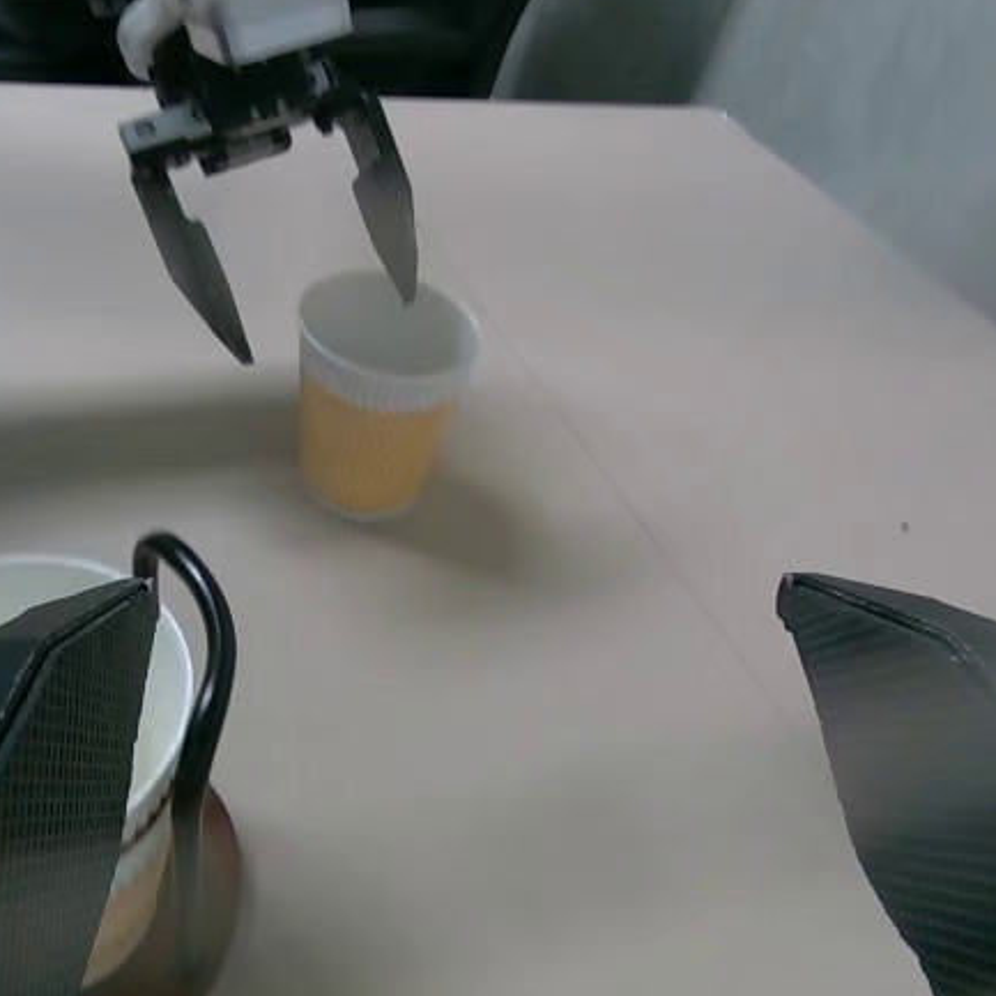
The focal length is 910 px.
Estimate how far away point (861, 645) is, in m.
0.087
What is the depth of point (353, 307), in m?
0.373
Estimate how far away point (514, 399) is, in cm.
48.7
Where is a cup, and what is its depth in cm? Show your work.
Position in the image: (353, 424)
Opposite edges: (302, 395), (458, 395)
Apparent size = 458 - 302 = 156 px
Actual size: about 6.2 cm
Depth = focal length * actual size / apparent size = 910 * 6.2 / 156 = 36.2 cm
